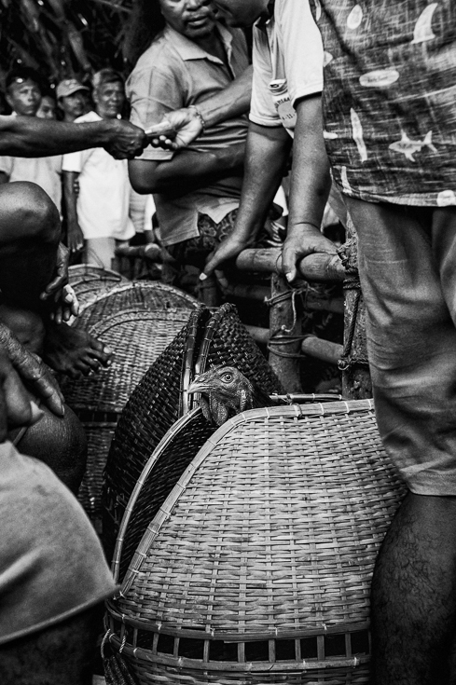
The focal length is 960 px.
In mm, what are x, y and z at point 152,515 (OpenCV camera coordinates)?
(-140, 322, 1777)

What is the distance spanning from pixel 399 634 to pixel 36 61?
26.4 feet

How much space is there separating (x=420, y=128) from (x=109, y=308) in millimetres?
2256

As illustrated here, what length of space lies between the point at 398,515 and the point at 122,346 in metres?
1.83

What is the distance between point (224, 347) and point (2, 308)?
729 millimetres

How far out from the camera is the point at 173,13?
3.81 meters

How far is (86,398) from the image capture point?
9.90 feet

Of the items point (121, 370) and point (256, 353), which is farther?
point (121, 370)

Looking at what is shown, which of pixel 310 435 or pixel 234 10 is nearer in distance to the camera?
pixel 310 435

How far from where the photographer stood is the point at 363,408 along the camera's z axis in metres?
1.84

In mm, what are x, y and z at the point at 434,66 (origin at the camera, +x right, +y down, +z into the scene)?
(268, -359, 1250)

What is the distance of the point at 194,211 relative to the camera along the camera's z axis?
3.74m

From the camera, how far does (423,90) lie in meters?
1.26

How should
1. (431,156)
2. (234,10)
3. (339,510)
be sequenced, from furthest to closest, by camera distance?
1. (234,10)
2. (339,510)
3. (431,156)

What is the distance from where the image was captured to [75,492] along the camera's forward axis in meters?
2.65

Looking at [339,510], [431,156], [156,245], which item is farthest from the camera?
[156,245]

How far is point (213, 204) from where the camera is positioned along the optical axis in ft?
12.3

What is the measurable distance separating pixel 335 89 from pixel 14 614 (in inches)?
32.9

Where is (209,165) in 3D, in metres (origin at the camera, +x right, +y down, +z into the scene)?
(-0.07, -0.67, 3.62)

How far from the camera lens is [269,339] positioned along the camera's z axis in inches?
118

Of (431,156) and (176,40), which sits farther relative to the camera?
(176,40)

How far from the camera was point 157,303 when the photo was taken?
354 centimetres

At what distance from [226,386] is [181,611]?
532 millimetres
